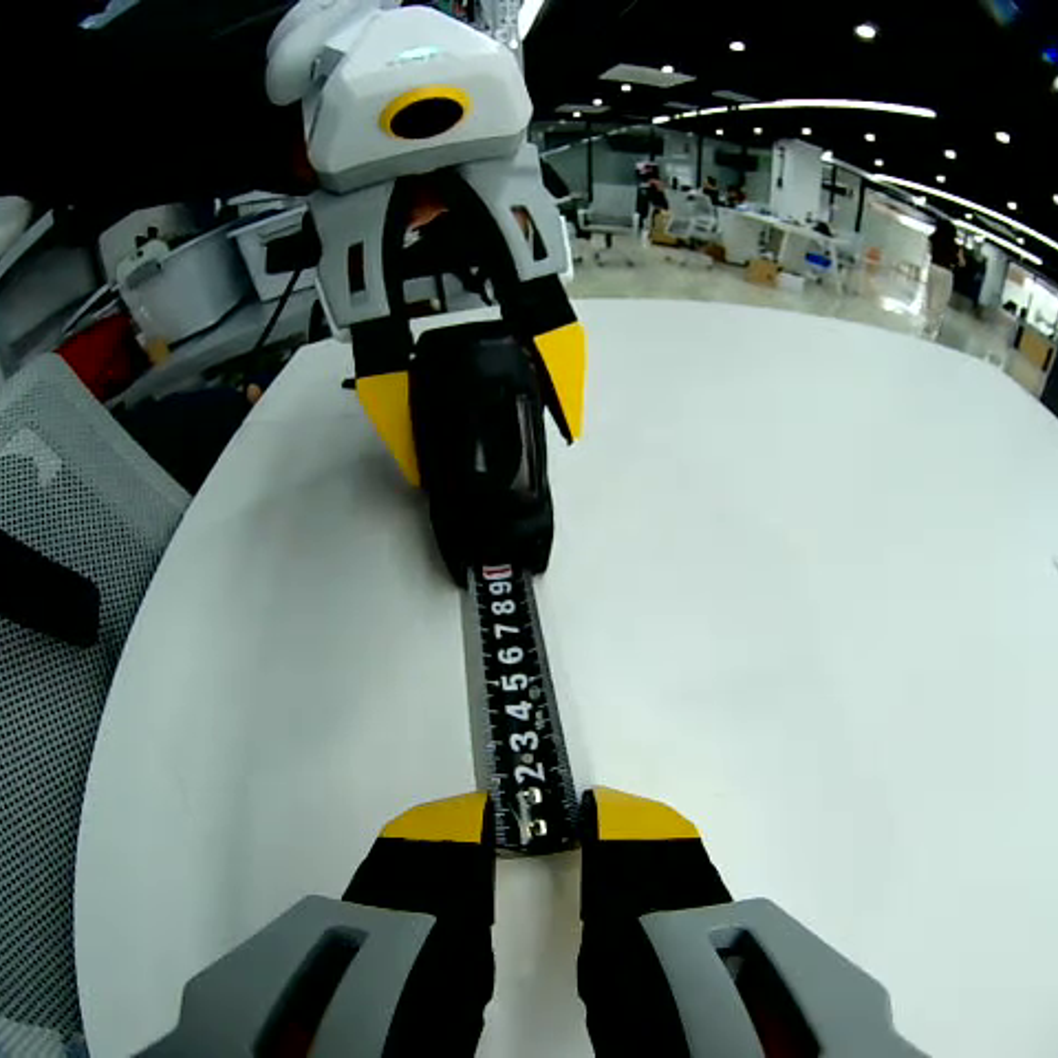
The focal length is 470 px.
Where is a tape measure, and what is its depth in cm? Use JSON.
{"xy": [523, 750], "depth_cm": 12.7}
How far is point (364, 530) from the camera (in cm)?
21.0
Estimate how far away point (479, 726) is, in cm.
14.4
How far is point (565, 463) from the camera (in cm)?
23.6
